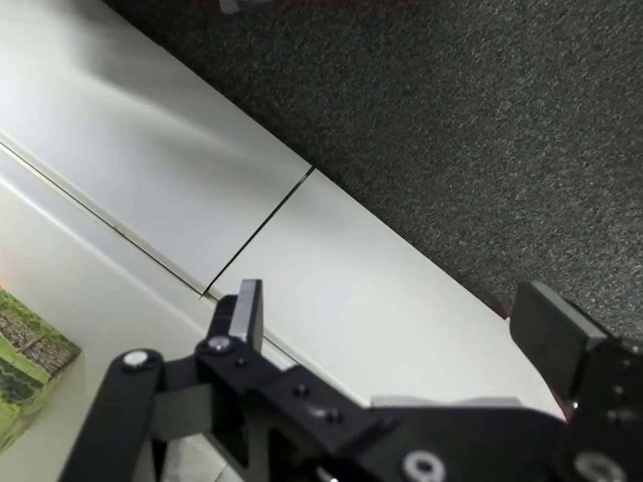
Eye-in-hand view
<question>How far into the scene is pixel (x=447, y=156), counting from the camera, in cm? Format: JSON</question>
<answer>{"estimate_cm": 120}</answer>
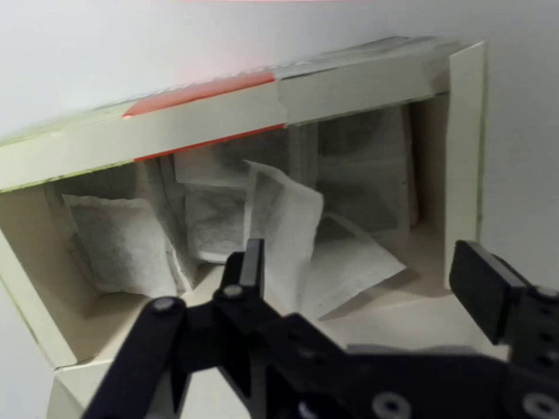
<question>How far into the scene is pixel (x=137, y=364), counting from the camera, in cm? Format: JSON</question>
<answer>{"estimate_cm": 9}</answer>
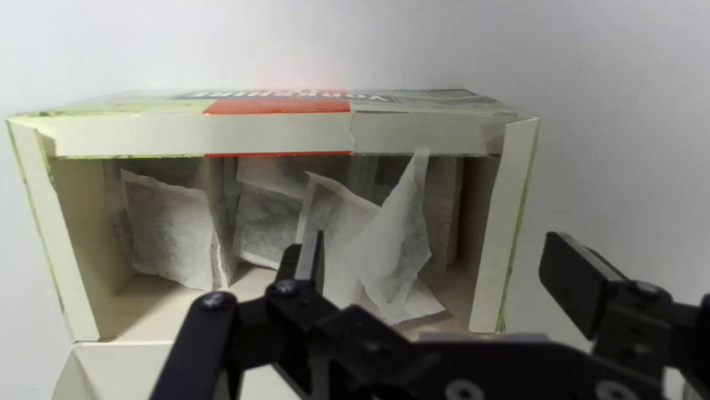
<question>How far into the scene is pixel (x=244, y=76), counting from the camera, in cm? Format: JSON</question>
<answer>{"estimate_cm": 30}</answer>
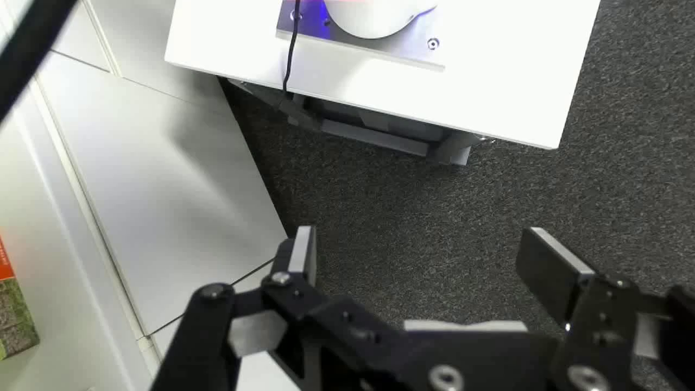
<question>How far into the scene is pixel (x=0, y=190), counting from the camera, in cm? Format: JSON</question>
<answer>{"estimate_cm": 48}</answer>
